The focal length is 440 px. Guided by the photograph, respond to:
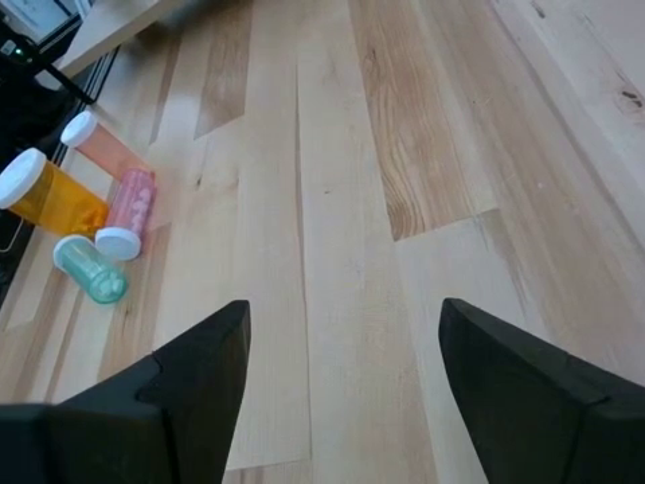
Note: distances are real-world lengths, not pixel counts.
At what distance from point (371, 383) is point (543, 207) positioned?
93 mm

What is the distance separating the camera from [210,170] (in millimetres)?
289

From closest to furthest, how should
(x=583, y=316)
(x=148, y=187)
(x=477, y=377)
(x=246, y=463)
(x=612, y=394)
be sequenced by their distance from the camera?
(x=612, y=394)
(x=477, y=377)
(x=583, y=316)
(x=246, y=463)
(x=148, y=187)

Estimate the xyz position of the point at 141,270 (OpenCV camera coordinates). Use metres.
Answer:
(-0.114, 0.018, 0.267)

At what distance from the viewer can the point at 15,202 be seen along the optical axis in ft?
0.863

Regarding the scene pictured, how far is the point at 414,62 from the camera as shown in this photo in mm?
247

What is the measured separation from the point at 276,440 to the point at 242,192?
0.144 m

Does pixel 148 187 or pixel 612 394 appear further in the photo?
pixel 148 187

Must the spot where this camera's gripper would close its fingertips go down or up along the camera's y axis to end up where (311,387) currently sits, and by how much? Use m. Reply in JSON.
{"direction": "down", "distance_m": 0.039}

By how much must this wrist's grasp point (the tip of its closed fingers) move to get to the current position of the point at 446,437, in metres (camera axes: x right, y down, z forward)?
(0.034, 0.044, 0.031)

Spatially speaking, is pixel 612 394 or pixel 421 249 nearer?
pixel 612 394

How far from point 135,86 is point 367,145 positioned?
328mm

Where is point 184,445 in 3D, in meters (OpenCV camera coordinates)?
(-0.021, 0.031, 0.064)

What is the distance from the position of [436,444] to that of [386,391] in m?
0.024

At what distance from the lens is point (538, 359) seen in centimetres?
7.1

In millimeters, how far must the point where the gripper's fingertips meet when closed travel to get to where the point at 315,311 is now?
82

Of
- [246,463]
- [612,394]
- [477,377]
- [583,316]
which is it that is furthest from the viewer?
[246,463]

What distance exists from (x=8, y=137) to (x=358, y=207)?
1520mm

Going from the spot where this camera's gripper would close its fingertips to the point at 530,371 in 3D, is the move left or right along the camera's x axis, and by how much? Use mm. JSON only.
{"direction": "right", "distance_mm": 26}

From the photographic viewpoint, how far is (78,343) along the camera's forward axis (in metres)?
0.258

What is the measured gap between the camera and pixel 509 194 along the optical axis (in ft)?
0.577

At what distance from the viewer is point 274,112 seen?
29.0 cm

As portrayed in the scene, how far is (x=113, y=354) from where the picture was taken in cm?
23.7

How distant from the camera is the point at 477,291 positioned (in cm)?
16.1

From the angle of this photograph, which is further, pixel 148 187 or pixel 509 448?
pixel 148 187

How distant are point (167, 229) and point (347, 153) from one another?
128 millimetres

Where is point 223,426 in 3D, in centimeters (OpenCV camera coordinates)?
(-1.9, 3.6, 8.2)
